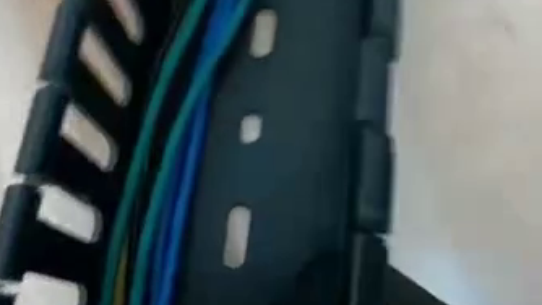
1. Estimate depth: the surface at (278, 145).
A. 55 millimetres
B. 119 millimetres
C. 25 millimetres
B
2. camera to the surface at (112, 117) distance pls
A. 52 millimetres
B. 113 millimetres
B
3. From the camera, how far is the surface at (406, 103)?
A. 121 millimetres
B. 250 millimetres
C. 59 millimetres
A
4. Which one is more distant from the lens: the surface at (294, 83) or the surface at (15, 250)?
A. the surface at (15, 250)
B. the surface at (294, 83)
B
